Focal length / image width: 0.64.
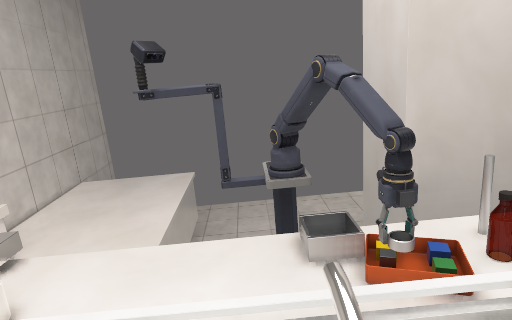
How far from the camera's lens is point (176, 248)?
1016 millimetres

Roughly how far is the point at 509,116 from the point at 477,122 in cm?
12.9

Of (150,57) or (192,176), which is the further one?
(192,176)

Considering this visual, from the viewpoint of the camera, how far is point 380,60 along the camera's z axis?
149.5 centimetres

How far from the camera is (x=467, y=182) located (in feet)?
4.552

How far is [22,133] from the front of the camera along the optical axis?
2099mm

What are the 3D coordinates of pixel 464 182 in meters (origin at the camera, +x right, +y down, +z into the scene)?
(0.874, 0.094, 1.387)

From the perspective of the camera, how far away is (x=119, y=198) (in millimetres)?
2238

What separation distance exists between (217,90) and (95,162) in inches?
92.27

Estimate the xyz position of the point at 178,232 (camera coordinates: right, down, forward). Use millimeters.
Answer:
(-479, 448, 2046)

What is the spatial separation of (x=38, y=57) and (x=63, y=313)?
86.46 inches

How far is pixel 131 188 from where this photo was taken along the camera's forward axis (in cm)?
243.0

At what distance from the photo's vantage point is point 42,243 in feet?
5.486

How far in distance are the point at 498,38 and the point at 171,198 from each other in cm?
185.9

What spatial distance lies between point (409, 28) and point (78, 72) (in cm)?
270.5

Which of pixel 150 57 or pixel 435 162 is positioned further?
pixel 435 162

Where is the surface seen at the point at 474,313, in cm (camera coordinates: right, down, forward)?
(40.3, 28.3, 61.1)

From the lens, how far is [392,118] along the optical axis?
726 millimetres

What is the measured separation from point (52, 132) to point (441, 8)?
250.8cm

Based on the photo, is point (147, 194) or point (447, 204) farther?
point (147, 194)

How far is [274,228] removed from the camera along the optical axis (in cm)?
295.2

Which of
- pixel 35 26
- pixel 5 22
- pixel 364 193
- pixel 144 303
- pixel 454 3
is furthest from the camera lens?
pixel 35 26

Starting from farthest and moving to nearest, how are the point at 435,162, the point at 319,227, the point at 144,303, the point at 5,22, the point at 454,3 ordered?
the point at 5,22, the point at 435,162, the point at 454,3, the point at 319,227, the point at 144,303
